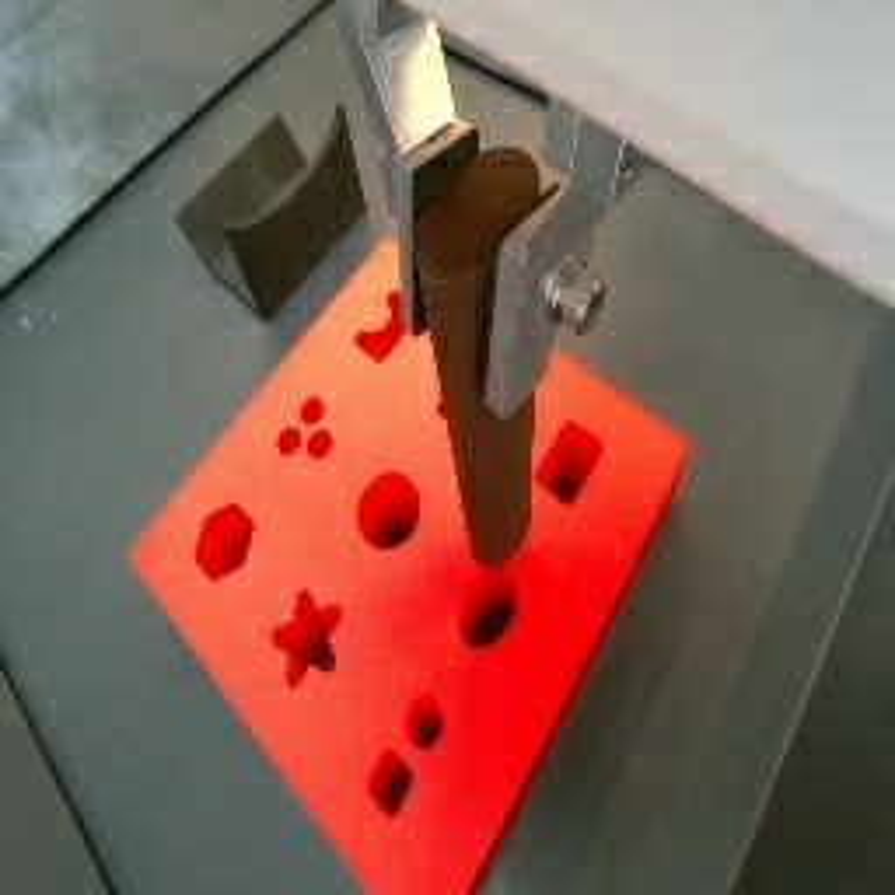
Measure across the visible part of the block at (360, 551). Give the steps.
Physical size ~ 22.6 cm
Edges: (212, 453), (567, 690)
Size in pixels = sqrt((567 - 212)**2 + (690 - 453)**2) = 427 px
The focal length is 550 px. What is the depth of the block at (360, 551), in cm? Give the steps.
Depth = focal length * physical size / size in pixels = 550 * 22.6 / 427 = 29.1 cm
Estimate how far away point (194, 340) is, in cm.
44.3
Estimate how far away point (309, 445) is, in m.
0.327
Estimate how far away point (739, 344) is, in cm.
37.3
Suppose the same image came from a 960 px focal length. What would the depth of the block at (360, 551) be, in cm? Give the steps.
Depth = focal length * physical size / size in pixels = 960 * 22.6 / 427 = 50.8 cm
